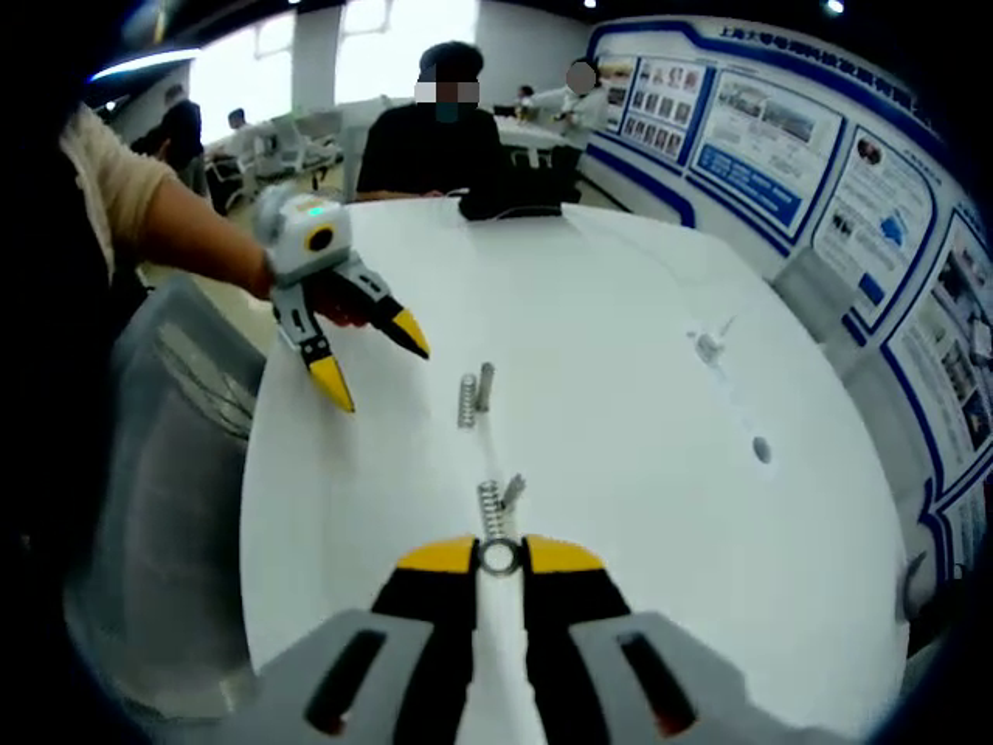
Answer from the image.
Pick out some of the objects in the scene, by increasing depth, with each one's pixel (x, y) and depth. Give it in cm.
1. metal bolt: [515, 486]; 21.4 cm
2. metal spring: [489, 495]; 26.1 cm
3. metal bolt: [487, 370]; 27.2 cm
4. metal spring: [467, 398]; 31.4 cm

